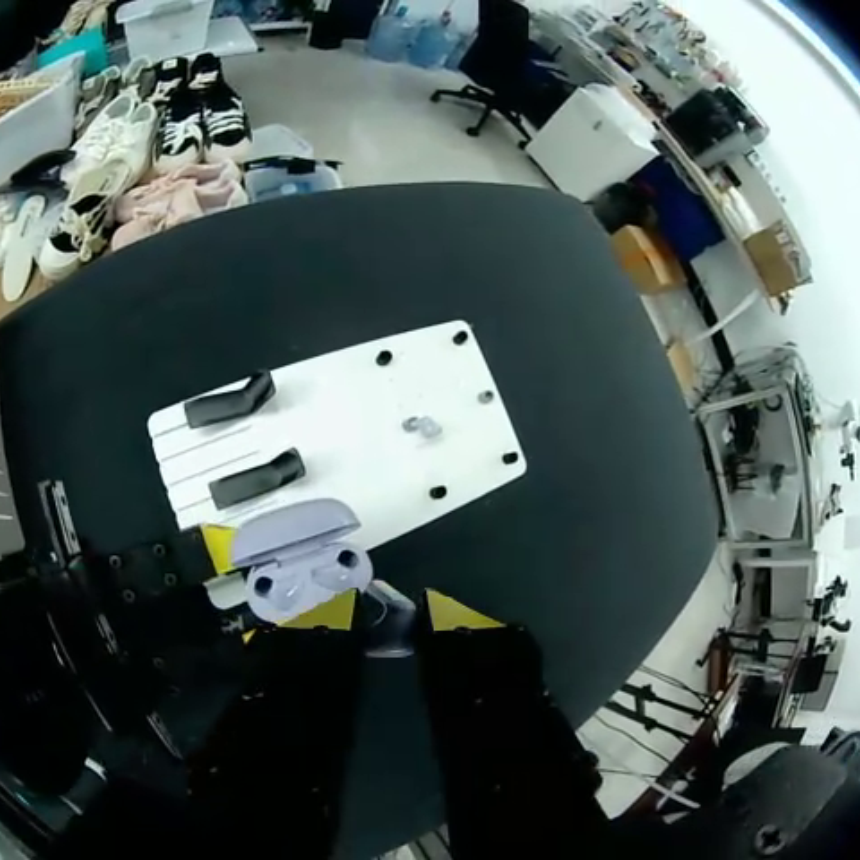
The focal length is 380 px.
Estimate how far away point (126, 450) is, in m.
0.248
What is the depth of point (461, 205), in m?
0.392
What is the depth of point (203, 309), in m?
0.283
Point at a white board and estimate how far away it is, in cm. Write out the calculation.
Position in the image: (339, 407)
Endpoints: (308, 360), (370, 547)
Apparent size = sqrt((370 - 308)^2 + (547 - 360)^2) = 197 px
Real size ≈ 15.8 cm
Distance = focal length * real size / apparent size = 380 * 15.8 / 197 = 30.5 cm
